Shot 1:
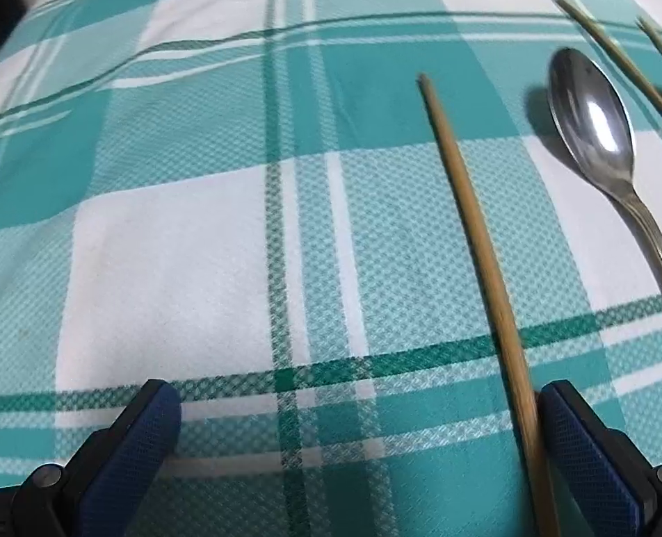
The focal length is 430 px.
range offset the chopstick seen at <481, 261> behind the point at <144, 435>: 3.7 cm
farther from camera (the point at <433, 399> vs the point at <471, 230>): the point at <471, 230>
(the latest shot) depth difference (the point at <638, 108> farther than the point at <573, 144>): 2.1 cm
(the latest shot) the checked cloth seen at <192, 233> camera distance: 14.1 cm
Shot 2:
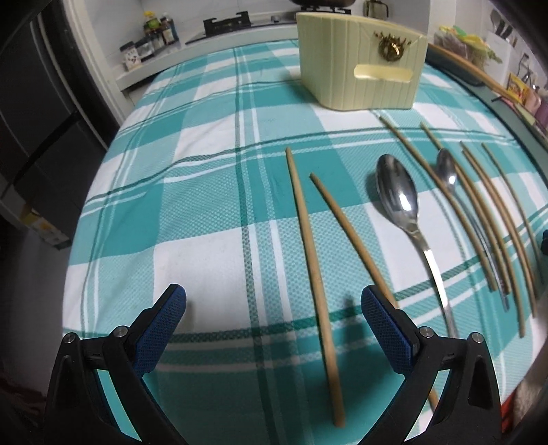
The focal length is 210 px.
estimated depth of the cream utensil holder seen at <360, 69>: 18.2 cm
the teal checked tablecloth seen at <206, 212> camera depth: 17.2 cm
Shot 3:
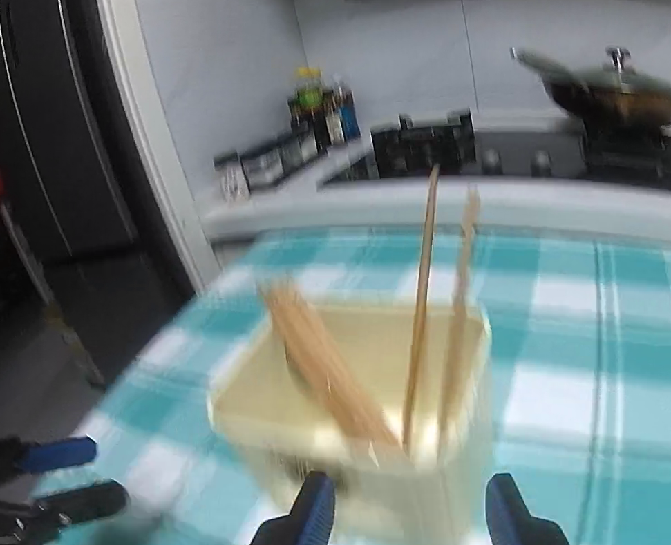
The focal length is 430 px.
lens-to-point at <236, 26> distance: 93.5 cm
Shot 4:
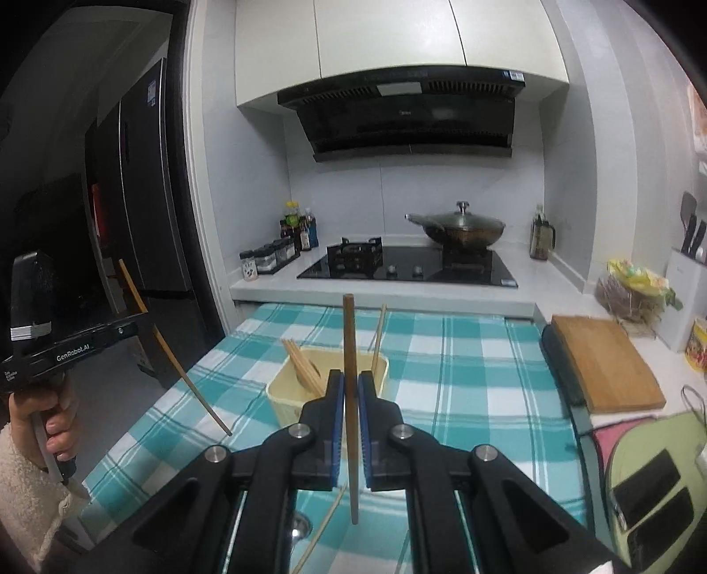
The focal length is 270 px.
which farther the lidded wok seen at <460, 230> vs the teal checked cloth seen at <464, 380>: the lidded wok
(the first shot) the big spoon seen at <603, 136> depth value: 13.2 cm
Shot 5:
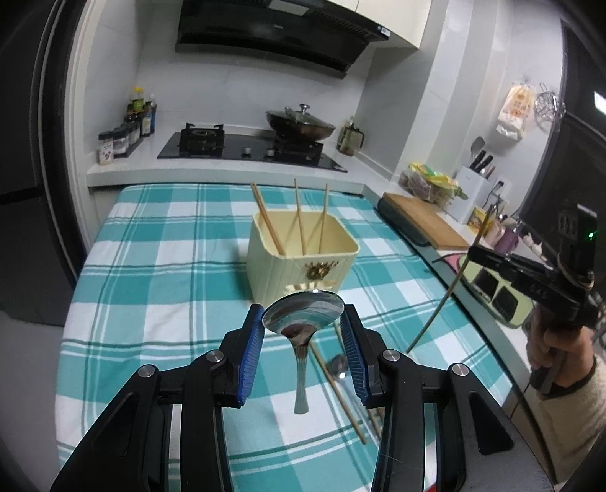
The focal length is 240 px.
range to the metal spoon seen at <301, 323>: 11.5 cm
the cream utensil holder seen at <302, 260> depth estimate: 32.9 cm
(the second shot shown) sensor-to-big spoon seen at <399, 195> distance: 14.1 cm
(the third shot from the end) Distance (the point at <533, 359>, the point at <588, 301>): 12.4 cm
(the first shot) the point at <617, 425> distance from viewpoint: 10.0 cm
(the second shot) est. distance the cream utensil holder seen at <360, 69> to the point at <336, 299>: 24.2 cm
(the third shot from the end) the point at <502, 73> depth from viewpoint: 98.2 cm
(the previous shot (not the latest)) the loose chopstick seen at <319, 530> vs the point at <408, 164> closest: the loose chopstick seen at <319, 530>
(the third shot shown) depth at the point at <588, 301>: 42.5 cm
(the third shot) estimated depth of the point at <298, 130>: 102.5 cm
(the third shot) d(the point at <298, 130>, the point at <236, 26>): 33.9 cm
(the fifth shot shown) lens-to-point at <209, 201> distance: 61.5 cm
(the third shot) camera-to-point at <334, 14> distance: 109.6 cm
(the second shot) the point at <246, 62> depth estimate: 38.3 cm
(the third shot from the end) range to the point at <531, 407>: 32.4 cm
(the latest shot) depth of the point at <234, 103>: 103.4 cm
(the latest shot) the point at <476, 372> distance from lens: 35.1 cm
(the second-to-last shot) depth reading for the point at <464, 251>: 87.8 cm
